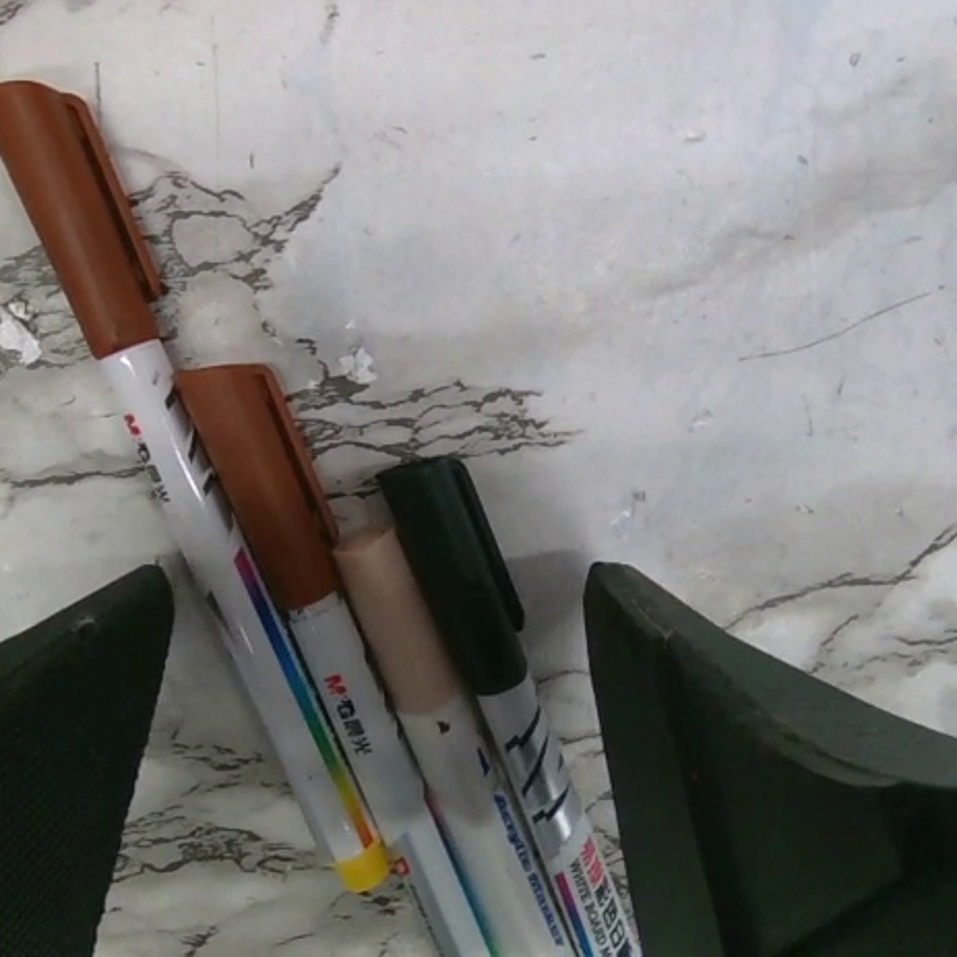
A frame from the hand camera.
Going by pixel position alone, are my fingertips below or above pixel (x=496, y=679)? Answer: above
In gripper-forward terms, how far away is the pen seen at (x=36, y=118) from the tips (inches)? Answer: 1.7
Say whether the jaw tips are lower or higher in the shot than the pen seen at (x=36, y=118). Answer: lower
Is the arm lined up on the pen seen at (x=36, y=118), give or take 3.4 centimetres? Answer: no
